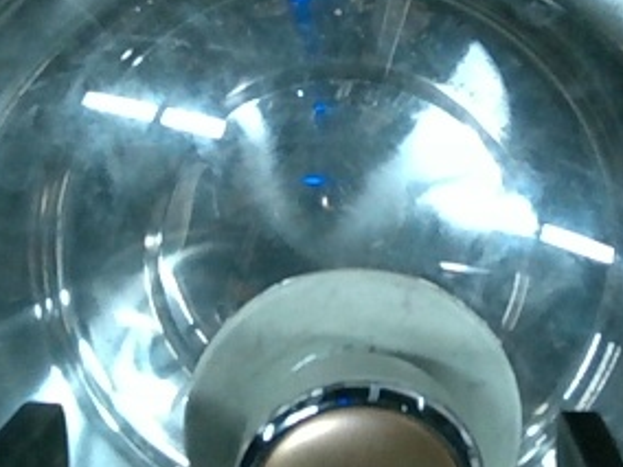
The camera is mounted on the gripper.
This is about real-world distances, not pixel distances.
Based on this photo, what's the distance between the point at (275, 20) and the point at (573, 459)?
15.0 cm.

What is the depth value of the point at (51, 316)?
26.0 cm.

So which is further, the point at (86, 1) or the point at (139, 71)?
The point at (139, 71).

How far from the camera would you say the point at (573, 459) is?
14.1 cm.

Could you figure out which of the point at (275, 20) and the point at (200, 450) is farther away?
The point at (275, 20).

If I'm looking through this camera, how far away is the point at (248, 369)?
15.9 cm.

